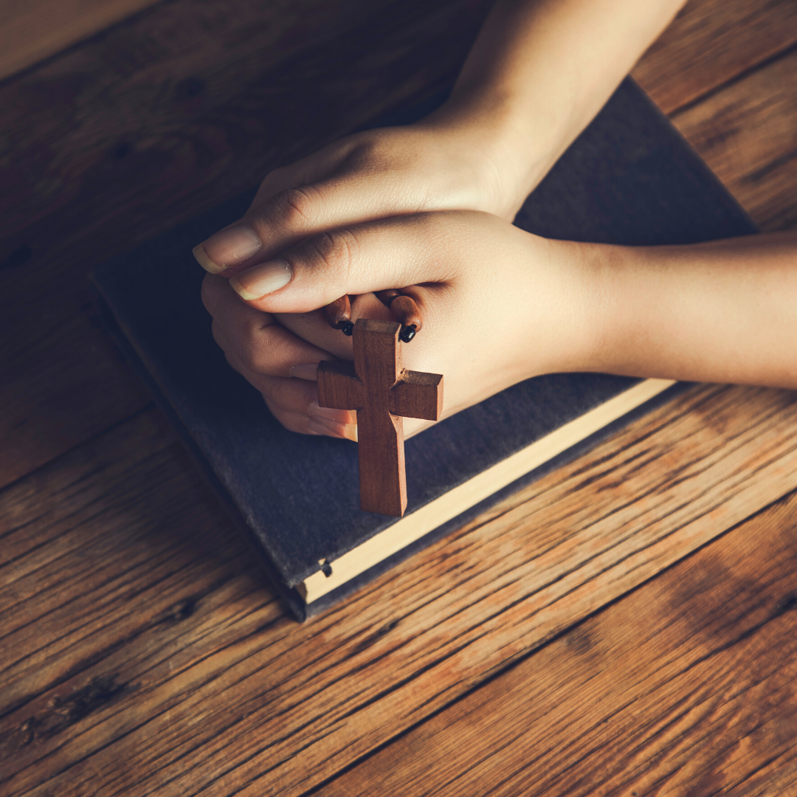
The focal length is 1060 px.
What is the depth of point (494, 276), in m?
0.327
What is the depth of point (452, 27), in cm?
43.5
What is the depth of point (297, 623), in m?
0.367
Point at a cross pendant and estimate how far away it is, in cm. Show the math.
Location: (379, 409)
Opposite edges: (371, 321), (389, 514)
Span in the image = √((389 − 371)² + (514 − 321)²) = 194 px
Physical span ≈ 5.5 cm
Distance from the camera = focal length × physical span ÷ span in the image = 1060 × 5.5 ÷ 194 = 30.1 cm
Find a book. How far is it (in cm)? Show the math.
Location: (450, 452)
Opposite edges: (206, 476), (733, 203)
Span in the image = √((733 − 206)² + (476 − 203)²) = 594 px
Physical span ≈ 20.6 cm
Distance from the camera = focal length × physical span ÷ span in the image = 1060 × 20.6 ÷ 594 = 36.8 cm
